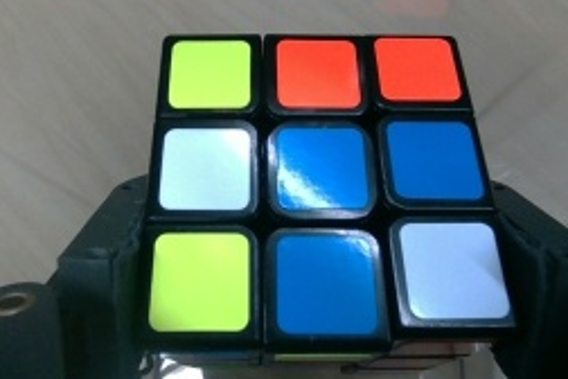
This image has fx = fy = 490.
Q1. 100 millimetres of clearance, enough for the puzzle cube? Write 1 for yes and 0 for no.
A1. 1

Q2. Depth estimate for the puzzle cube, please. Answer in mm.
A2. 82 millimetres from the camera.

